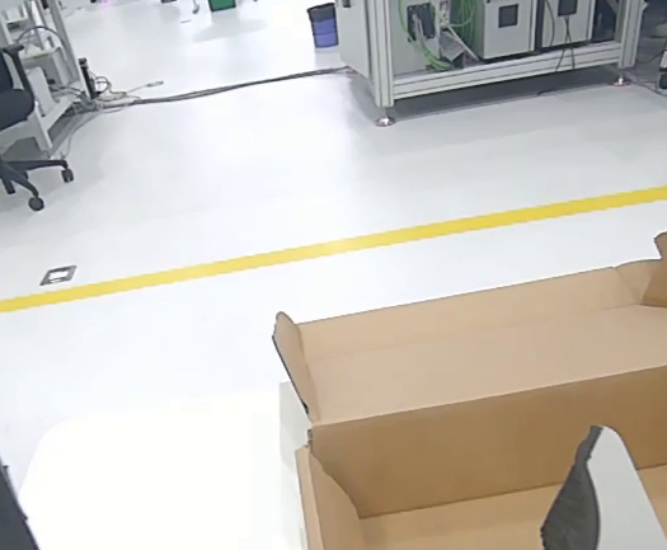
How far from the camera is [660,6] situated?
3332 mm

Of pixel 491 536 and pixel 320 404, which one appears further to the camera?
pixel 320 404

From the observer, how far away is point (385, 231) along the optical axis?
7.296ft

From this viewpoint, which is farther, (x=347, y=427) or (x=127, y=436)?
(x=127, y=436)

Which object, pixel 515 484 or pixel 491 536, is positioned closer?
pixel 491 536

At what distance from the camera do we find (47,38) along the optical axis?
4.041 m

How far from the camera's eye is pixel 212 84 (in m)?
4.283

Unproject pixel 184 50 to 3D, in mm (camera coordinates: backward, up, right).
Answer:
(-5036, 1741, -1168)

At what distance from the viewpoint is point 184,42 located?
521.0 cm

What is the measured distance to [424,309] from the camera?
588mm

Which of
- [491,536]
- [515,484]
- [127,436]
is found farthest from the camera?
[127,436]

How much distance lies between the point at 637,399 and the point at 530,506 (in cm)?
8.7

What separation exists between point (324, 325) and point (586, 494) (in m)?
0.492

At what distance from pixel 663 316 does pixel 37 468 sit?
47.7 centimetres

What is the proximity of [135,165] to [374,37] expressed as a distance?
1.318 m

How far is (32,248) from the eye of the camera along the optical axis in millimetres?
2535

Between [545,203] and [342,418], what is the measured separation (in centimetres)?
207.8

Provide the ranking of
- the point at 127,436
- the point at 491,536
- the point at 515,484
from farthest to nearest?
the point at 127,436, the point at 515,484, the point at 491,536

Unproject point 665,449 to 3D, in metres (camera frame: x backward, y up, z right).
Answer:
(-0.368, -0.104, 0.200)

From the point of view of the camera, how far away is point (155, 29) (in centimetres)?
562.1

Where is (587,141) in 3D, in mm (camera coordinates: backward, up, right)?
(-2682, 523, 1016)

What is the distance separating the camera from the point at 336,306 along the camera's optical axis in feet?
6.092

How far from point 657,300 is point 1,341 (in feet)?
6.482
